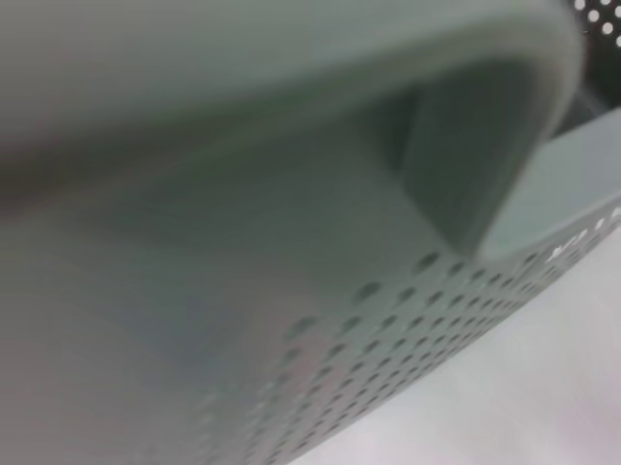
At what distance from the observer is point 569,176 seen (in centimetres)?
6.9

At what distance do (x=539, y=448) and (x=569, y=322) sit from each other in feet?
0.183

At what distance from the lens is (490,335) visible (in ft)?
0.751

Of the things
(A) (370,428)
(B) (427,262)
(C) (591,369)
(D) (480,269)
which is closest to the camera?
(B) (427,262)

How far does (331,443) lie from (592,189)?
150 mm

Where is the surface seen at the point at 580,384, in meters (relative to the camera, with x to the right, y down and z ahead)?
(0.104, 0.056, 0.225)

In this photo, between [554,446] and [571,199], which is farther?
[554,446]

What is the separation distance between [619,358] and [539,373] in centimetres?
3.8

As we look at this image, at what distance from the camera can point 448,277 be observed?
98mm

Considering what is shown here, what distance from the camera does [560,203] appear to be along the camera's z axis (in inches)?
2.62

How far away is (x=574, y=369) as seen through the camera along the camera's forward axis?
0.749ft

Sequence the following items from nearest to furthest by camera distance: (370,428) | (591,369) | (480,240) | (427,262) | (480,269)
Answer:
(480,240), (427,262), (480,269), (370,428), (591,369)

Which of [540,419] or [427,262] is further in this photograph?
[540,419]

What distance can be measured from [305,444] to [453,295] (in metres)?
0.082

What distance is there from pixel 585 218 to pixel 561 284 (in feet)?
0.642

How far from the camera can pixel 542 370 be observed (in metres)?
0.225

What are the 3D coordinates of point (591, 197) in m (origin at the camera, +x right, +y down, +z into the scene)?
(0.033, -0.004, 0.068)

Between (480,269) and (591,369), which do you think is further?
(591,369)

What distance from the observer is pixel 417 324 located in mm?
117

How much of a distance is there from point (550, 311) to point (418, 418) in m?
0.076

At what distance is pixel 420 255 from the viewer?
0.257 feet

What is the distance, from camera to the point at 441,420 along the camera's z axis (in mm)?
208

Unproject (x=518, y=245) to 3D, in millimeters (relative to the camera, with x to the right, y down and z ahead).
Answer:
(22, 1, 62)
